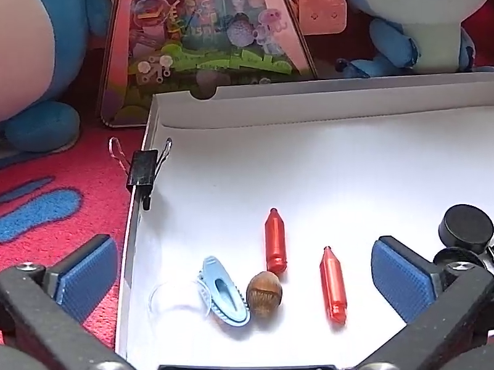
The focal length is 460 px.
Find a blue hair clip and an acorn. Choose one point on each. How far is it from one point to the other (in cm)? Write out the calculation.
Blue hair clip: at (224, 296), depth ≈ 21.3 cm
Acorn: at (264, 293), depth ≈ 20.7 cm
Difference in the image plane ≈ 2.0 cm
Depth difference = 21.3 − 20.7 = 0.6 cm
Straight-line distance = √(difference in the image plane² + depth difference²) = √(2.0² + 0.6²) = 2.1 cm
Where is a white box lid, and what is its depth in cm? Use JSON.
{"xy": [152, 136], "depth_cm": 30.3}
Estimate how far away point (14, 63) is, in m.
0.287
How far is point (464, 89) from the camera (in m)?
0.352
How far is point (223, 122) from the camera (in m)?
0.348
